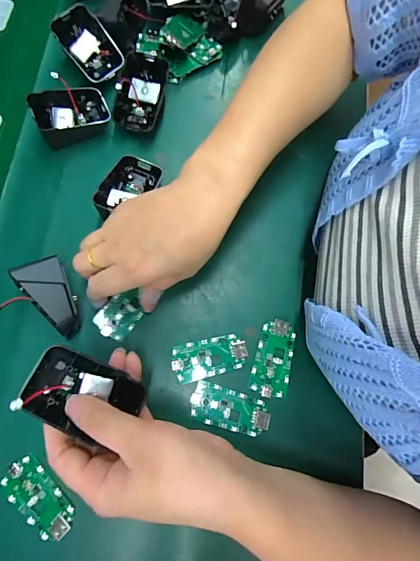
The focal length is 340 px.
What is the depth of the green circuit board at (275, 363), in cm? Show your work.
Edge pixels: (283, 320), (264, 397)
Real size ~ 6.7 cm
Size in the image = sqrt((283 - 264)**2 + (397 - 320)**2) = 79 px
Distance = focal length * real size / size in the image = 340 * 6.7 / 79 = 28.8 cm
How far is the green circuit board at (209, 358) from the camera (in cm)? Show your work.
Edge pixels: (171, 368), (247, 347)
Real size ~ 6.7 cm
Size in the image = sqrt((247 - 171)**2 + (368 - 347)**2) = 79 px
Distance = focal length * real size / size in the image = 340 * 6.7 / 79 = 28.8 cm
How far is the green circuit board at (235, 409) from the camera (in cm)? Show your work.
Edge pixels: (190, 398), (269, 424)
Real size ~ 6.8 cm
Size in the image = sqrt((269 - 190)**2 + (424 - 398)**2) = 83 px
Distance = focal length * real size / size in the image = 340 * 6.8 / 83 = 27.9 cm
